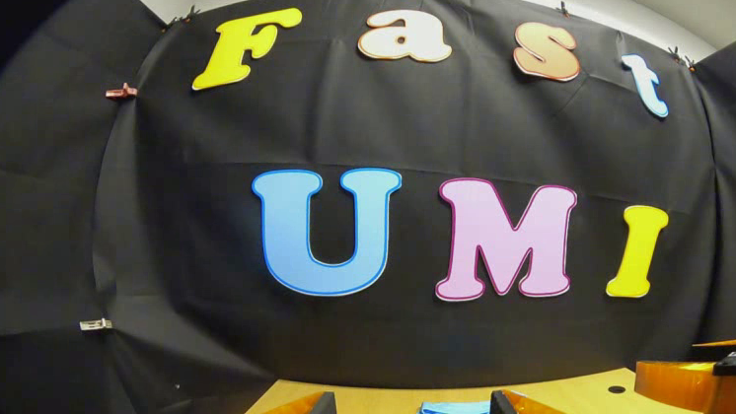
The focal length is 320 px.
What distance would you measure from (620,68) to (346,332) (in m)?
1.194

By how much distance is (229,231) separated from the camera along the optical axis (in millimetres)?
702

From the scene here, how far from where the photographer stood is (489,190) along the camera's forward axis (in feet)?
2.276

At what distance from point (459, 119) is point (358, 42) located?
14.28 inches

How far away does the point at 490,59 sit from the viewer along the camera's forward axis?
2.421ft

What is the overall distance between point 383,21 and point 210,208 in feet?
2.346

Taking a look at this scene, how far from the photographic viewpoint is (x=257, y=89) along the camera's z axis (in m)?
0.735

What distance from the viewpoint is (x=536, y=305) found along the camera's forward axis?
67.1 centimetres

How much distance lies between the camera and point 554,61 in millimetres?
706

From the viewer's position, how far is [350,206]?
702 millimetres

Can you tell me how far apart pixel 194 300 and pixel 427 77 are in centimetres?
85.0

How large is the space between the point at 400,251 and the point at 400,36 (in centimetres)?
64.7

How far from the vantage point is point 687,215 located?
617 mm

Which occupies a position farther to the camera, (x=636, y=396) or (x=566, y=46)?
(x=566, y=46)

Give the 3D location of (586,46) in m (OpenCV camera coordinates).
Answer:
(0.625, -0.617, 0.698)

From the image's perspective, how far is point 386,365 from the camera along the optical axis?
2.328 feet

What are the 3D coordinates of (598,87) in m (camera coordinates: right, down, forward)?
(0.627, -0.435, 0.684)

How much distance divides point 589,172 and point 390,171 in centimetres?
51.6

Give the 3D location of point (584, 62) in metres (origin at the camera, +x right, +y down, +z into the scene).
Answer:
(0.599, -0.533, 0.696)

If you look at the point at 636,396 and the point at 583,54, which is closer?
the point at 636,396

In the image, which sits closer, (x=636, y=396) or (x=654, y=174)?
(x=636, y=396)
